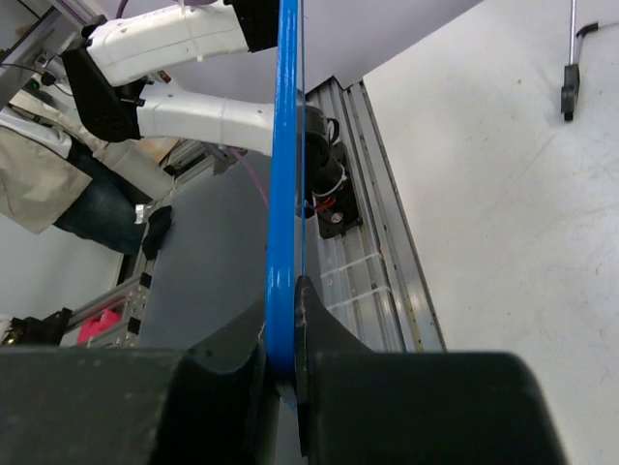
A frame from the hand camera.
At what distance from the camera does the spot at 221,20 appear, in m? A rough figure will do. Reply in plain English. The distance from the camera to the spot at 221,20 is 0.40 m.
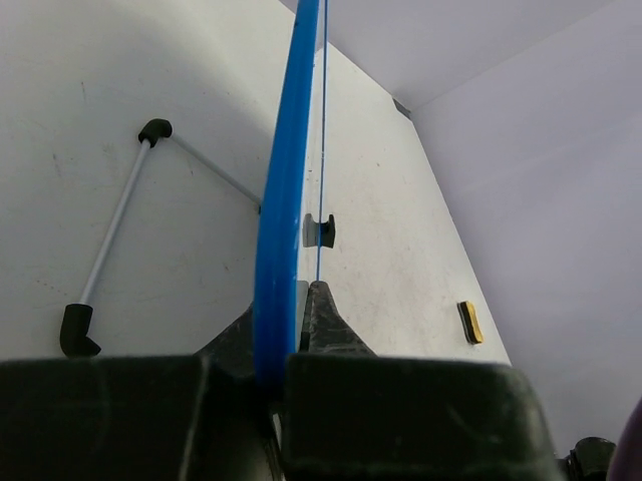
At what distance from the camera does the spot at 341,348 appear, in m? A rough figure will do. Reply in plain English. The distance from the camera to the spot at 341,348 is 0.08 m.
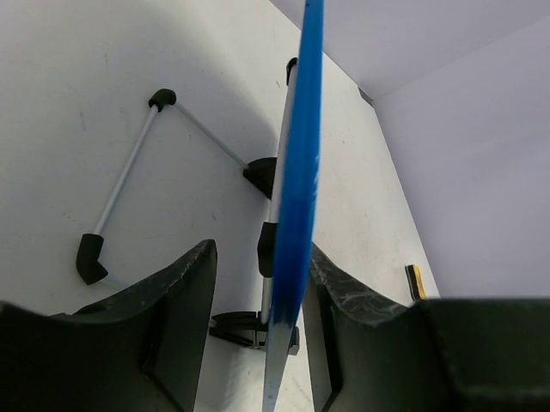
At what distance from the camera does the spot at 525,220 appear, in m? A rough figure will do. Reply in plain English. The distance from the camera to the spot at 525,220 is 0.82 m.
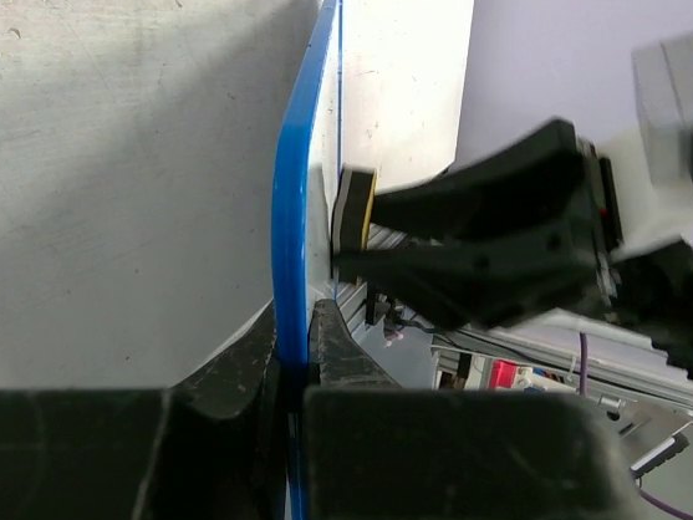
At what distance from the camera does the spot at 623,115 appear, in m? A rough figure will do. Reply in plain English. The distance from the camera to the spot at 623,115 is 0.71 m.
